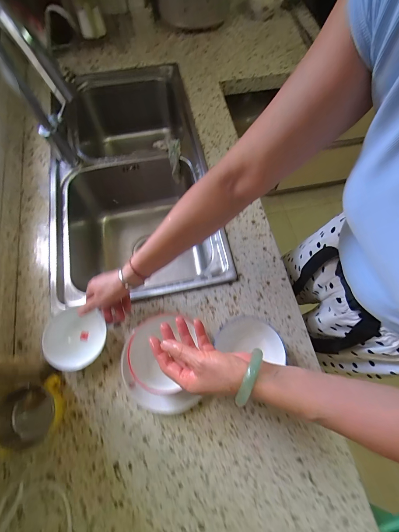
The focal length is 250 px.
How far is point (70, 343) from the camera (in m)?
0.45
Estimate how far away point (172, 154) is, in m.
0.68
